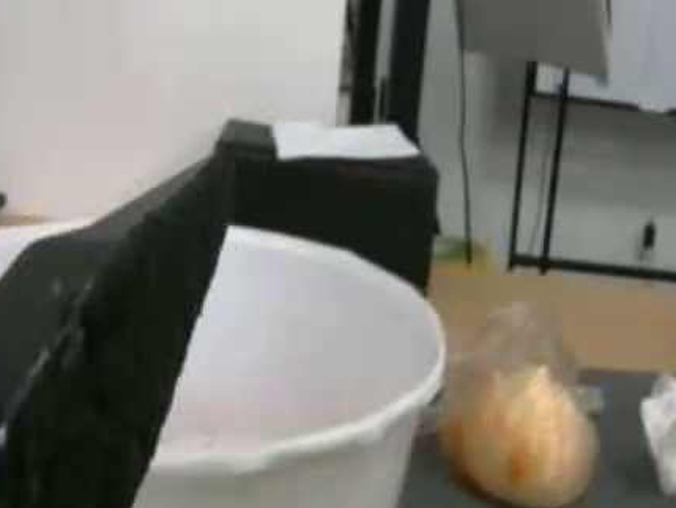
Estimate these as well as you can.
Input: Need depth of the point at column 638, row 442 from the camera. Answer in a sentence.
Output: The camera's distance to the point at column 638, row 442 comes out to 0.500 m.
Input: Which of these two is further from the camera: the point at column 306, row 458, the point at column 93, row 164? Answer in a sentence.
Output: Given the point at column 306, row 458 and the point at column 93, row 164, the farther one from the lens is the point at column 93, row 164.
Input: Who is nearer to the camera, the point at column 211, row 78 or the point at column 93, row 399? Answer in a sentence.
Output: Of the point at column 211, row 78 and the point at column 93, row 399, the shallower in depth is the point at column 93, row 399.
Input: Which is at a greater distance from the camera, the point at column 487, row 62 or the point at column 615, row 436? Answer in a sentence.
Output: Of the point at column 487, row 62 and the point at column 615, row 436, the one farther from the camera is the point at column 487, row 62.
